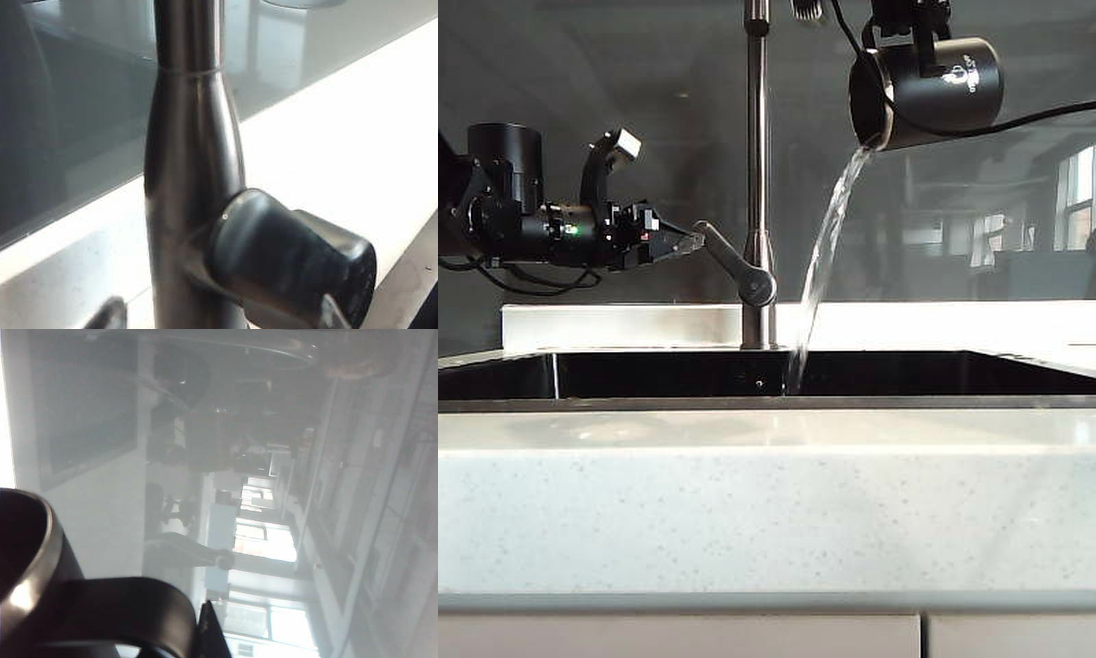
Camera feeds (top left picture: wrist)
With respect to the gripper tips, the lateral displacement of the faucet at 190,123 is 0.02 m left.
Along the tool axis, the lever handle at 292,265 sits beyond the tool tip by 0.05 m.
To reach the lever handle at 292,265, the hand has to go right.
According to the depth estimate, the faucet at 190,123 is 0.18 m from the camera.
